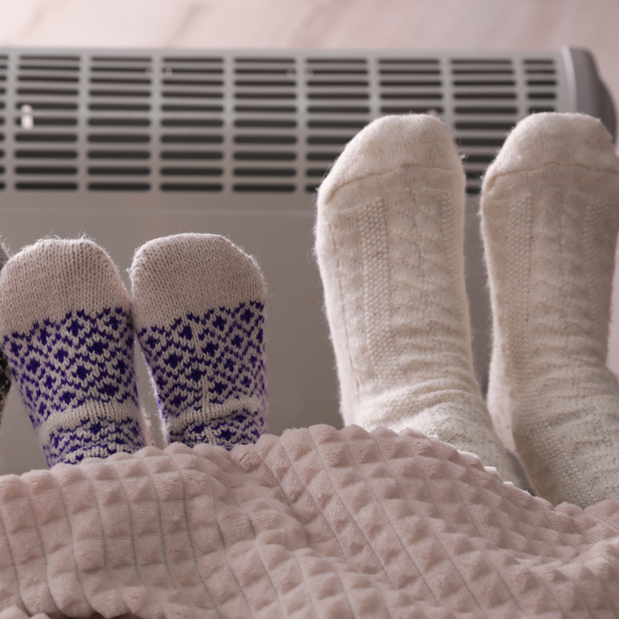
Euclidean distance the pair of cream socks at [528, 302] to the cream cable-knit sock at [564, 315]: 27 millimeters
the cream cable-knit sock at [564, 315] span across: 77 millimeters
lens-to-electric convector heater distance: 895 millimeters
